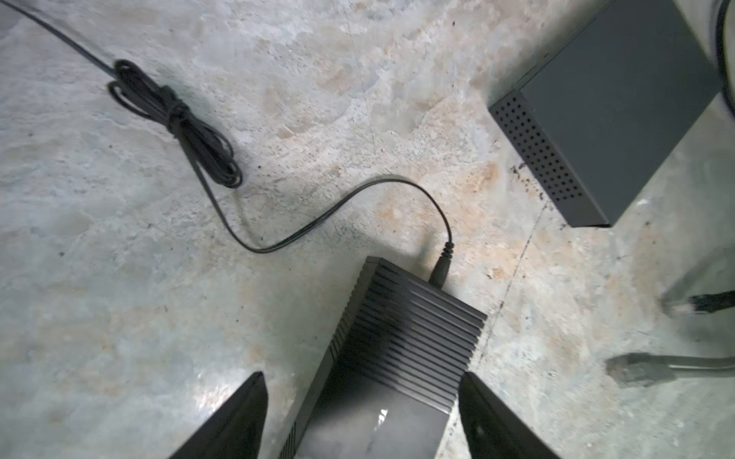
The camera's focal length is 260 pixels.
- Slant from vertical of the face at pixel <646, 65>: 90°
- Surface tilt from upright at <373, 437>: 89°
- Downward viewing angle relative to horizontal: 76°
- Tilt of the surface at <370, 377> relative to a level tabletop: 3°
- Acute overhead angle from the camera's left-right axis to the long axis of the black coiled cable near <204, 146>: 39°
